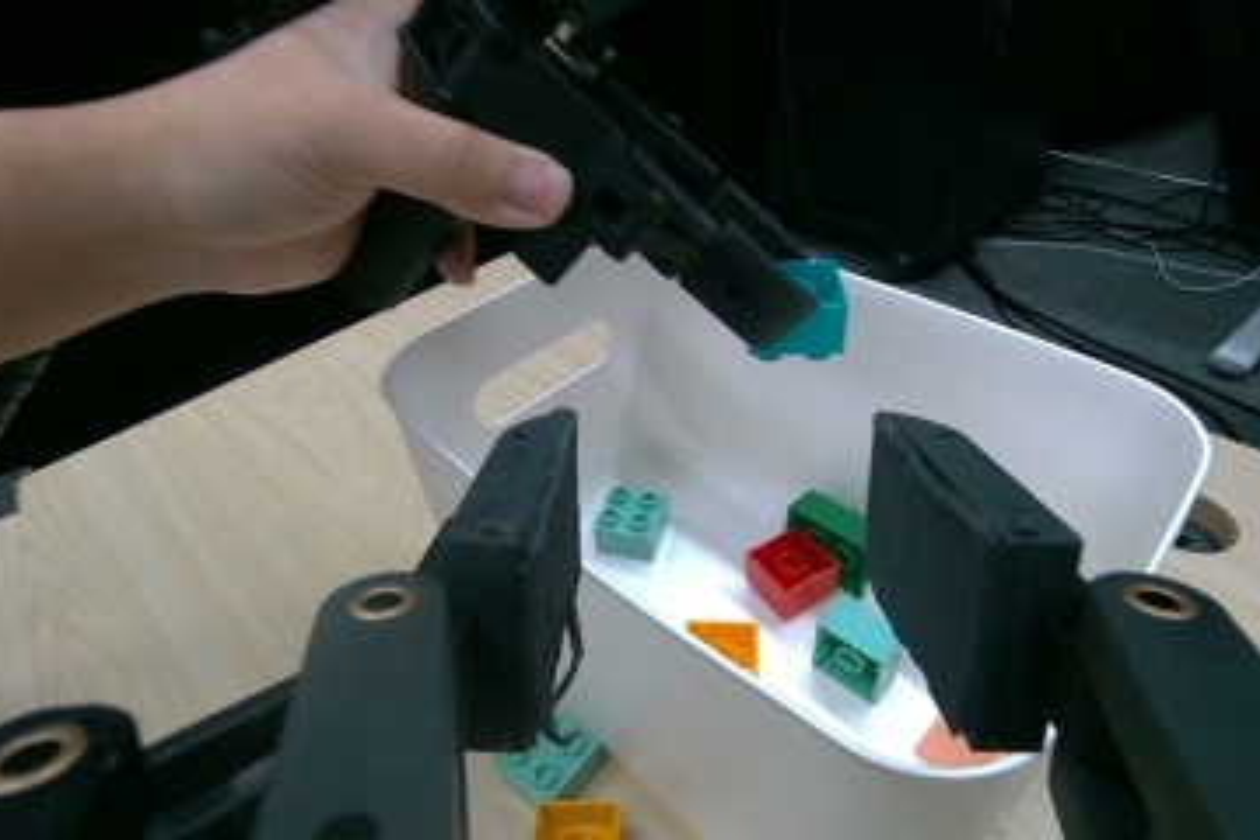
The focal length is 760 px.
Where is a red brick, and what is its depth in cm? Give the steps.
Position in the image: (792, 572)
Edge pixels: (759, 593), (828, 551)
Apparent span = √((828 − 759)² + (593 − 551)²) = 81 px
True span ≈ 3.9 cm
Depth = focal length × true span / apparent span = 760 × 3.9 / 81 = 36.6 cm
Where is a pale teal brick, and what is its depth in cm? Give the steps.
Position in the image: (631, 523)
Edge pixels: (624, 558), (638, 486)
Apparent span = √((638 − 624)² + (558 − 486)²) = 73 px
True span ≈ 3.9 cm
Depth = focal length × true span / apparent span = 760 × 3.9 / 73 = 40.6 cm
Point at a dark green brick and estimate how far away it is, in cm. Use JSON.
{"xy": [831, 526], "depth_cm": 36.3}
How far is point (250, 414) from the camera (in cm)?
52.5
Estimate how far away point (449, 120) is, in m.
0.187
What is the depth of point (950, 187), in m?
1.696
